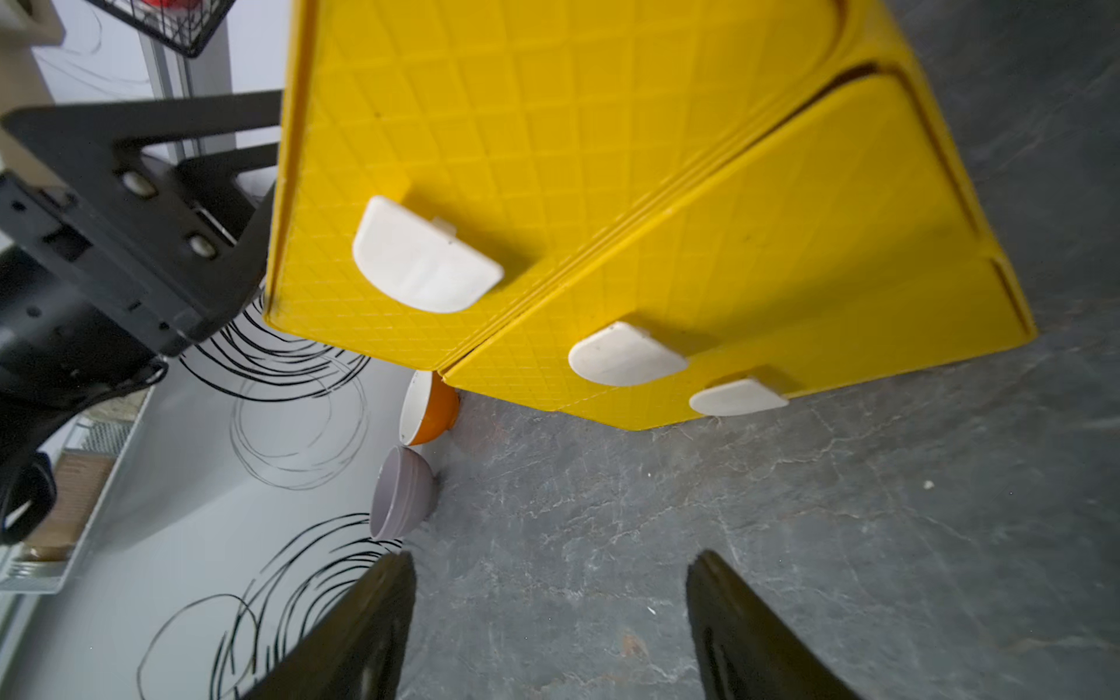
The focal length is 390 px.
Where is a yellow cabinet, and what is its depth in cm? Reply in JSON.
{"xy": [545, 121], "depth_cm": 7.5}
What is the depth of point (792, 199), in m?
0.084
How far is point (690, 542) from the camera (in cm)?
22.2
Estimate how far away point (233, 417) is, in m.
0.588
